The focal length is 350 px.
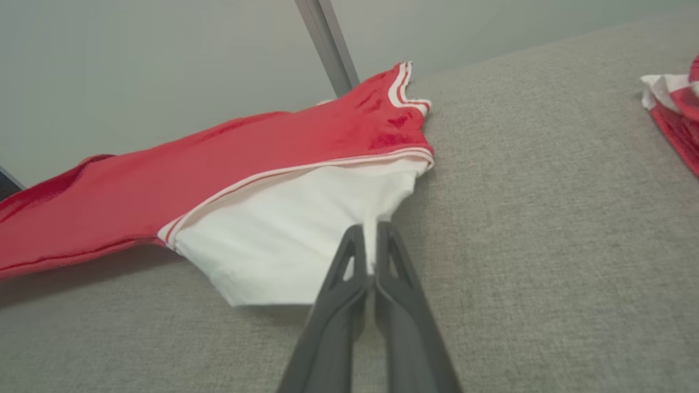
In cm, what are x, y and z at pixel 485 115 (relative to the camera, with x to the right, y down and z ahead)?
(9.2, -5.5, 23.3)

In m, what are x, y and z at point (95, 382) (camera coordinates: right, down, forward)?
(-0.129, 0.095, 0.176)

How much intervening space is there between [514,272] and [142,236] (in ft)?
0.667

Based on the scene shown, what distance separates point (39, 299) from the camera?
10.12 inches

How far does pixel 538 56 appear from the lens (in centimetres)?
29.0

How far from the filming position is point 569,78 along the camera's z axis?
236mm

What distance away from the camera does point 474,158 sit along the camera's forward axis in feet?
0.657

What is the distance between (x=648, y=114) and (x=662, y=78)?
2.0 cm

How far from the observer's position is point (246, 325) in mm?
167

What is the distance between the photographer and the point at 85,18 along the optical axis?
676 millimetres

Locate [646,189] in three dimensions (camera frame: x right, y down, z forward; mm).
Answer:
(129, -3, 144)

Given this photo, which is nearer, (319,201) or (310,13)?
(319,201)

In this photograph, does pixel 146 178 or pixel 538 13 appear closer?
pixel 146 178

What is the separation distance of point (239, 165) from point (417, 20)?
1.516 ft

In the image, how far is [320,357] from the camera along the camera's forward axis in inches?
2.44

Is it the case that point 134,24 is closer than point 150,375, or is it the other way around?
point 150,375

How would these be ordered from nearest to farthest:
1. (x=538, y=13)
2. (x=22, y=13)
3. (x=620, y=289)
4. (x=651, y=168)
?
1. (x=620, y=289)
2. (x=651, y=168)
3. (x=538, y=13)
4. (x=22, y=13)

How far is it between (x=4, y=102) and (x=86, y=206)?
89.3 centimetres

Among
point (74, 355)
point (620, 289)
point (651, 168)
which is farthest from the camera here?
point (74, 355)

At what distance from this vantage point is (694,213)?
12.9 centimetres

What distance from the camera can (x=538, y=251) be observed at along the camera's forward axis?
141 mm

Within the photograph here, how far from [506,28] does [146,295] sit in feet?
1.974

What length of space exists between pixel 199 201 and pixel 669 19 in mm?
380
